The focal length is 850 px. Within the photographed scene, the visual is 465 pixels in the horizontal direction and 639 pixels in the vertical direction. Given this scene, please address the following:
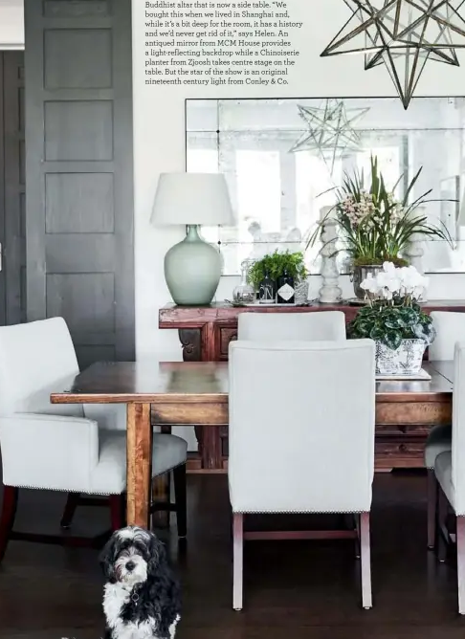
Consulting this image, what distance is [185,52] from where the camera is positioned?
4746 mm

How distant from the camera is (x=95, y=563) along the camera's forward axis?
3167 millimetres

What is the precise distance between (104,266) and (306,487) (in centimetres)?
244

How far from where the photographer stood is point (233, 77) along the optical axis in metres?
4.75

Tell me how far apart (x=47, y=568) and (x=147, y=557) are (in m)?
1.09

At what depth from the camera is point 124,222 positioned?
4775 millimetres

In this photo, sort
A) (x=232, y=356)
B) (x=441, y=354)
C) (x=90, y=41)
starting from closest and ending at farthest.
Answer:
1. (x=232, y=356)
2. (x=441, y=354)
3. (x=90, y=41)

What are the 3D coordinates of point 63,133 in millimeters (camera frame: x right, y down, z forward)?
(-942, -1038, 4748)

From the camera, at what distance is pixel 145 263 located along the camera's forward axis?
15.9ft

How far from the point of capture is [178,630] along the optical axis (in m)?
2.59

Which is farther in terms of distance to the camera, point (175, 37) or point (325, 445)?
point (175, 37)

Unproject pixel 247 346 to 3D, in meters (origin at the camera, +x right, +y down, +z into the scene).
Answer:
(0.05, 0.08, 2.61)

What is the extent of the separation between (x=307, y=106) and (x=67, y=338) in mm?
2057

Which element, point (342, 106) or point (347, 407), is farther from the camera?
point (342, 106)

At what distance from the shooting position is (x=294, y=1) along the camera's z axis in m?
4.70

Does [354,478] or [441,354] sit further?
[441,354]

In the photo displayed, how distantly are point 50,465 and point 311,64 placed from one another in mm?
2805

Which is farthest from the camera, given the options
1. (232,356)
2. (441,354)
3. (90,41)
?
(90,41)

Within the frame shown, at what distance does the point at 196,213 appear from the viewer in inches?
170

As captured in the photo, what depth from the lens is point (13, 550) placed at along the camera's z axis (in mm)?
3332

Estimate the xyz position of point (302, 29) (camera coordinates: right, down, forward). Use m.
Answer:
(0.39, -1.62, 4.71)

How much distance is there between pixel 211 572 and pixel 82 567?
474mm

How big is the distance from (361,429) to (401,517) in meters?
1.21
